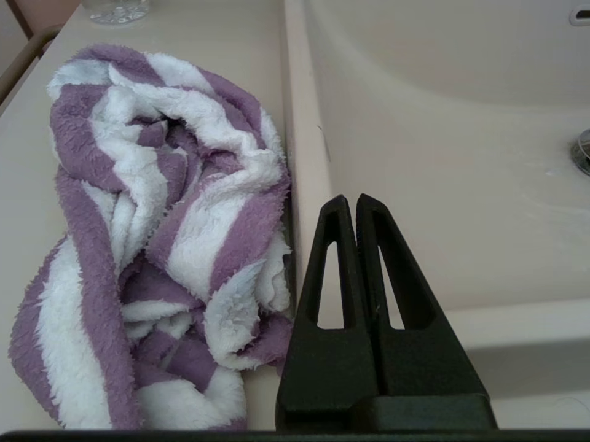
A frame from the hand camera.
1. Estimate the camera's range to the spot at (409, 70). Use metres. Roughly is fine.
0.40 m.
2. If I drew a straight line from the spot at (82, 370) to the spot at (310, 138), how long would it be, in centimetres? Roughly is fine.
13 cm.
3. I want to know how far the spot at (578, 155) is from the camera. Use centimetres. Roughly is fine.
37 cm.
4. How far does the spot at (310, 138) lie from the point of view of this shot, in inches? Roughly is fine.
8 in.
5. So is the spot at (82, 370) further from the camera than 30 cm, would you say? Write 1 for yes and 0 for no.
0
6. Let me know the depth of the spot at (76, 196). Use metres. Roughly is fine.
0.19 m.
